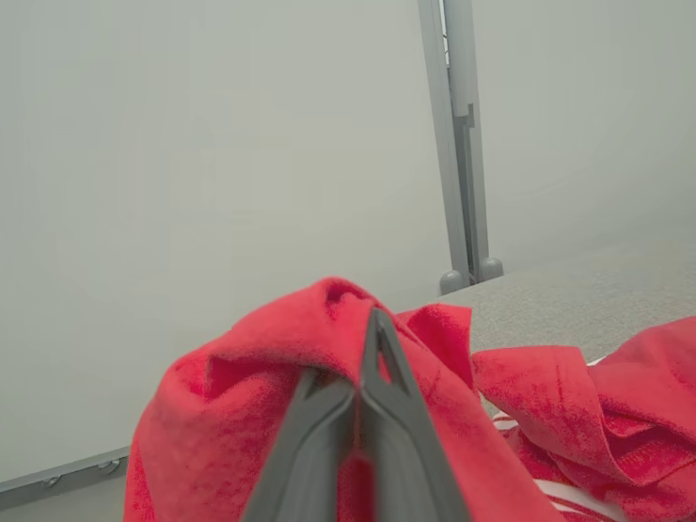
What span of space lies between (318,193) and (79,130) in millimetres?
333

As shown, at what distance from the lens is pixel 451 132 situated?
0.727 m

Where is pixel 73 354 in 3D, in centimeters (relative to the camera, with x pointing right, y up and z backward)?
(-44.0, -15.0, -73.0)

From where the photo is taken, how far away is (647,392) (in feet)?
0.719

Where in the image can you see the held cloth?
(200, 446)

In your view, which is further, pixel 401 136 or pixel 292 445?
pixel 401 136

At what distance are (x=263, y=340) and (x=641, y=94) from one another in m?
0.875

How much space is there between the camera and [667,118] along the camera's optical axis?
78.1 centimetres

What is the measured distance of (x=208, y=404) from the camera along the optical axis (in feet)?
0.338

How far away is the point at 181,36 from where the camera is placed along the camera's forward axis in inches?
23.77

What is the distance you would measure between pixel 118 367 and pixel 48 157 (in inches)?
13.48

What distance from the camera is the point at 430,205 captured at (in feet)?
2.500

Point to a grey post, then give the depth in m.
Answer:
(456, 97), 0.710 m

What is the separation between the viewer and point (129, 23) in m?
0.586

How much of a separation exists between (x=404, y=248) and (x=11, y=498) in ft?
2.955

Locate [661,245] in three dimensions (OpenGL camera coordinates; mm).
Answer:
(335, 17, -485)

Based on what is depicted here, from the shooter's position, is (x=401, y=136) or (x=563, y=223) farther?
(x=563, y=223)

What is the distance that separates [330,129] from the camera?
68.6 cm

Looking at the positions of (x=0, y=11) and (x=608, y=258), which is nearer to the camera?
(x=608, y=258)
